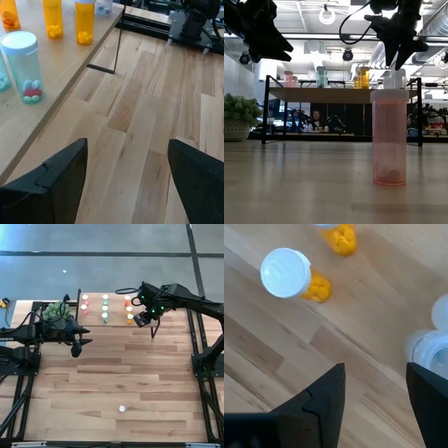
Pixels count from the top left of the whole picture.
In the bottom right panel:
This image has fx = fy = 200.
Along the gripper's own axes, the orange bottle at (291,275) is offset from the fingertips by 0.047m left, 0.048m up and 0.016m forward.
